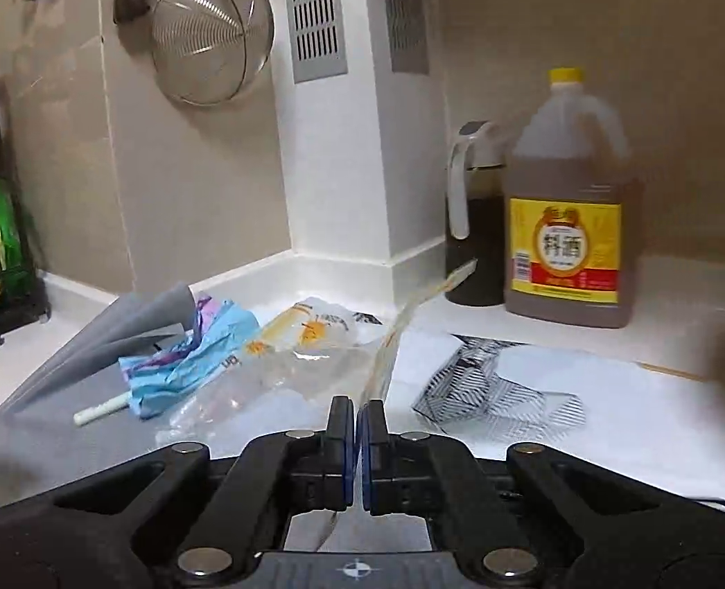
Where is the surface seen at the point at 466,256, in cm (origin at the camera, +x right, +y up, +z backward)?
(11.2, 4.1, -55.4)

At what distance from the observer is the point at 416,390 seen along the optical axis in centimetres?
38.0

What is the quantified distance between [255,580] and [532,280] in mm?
488

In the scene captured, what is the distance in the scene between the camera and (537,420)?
1.035 feet

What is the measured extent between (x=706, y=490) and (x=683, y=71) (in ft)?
1.407

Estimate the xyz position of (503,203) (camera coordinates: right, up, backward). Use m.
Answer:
(0.149, 0.096, -0.530)

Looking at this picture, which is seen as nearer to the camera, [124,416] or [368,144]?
[124,416]

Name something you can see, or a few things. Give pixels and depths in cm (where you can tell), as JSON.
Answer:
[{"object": "clear zip bag", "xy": [384, 353]}, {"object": "black line drawing", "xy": [509, 399], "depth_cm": 34.3}, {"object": "dark sauce bottle", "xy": [470, 228], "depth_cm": 53.4}, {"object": "cooking-wine jug", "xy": [568, 235], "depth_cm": 46.4}, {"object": "grey mat", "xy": [114, 332], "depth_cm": 44.7}, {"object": "orange-printed clear wrapper", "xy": [308, 335]}]

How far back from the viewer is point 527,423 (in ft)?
1.036

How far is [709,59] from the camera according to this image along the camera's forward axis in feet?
1.350

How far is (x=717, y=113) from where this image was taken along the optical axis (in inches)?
16.74

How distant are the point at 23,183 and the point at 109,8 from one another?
1.161 ft

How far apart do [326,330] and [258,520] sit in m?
0.355

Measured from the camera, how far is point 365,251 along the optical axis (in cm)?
58.4

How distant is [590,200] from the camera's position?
0.443 metres

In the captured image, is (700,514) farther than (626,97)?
No

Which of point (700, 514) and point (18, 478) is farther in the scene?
point (18, 478)

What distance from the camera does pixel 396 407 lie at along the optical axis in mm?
365
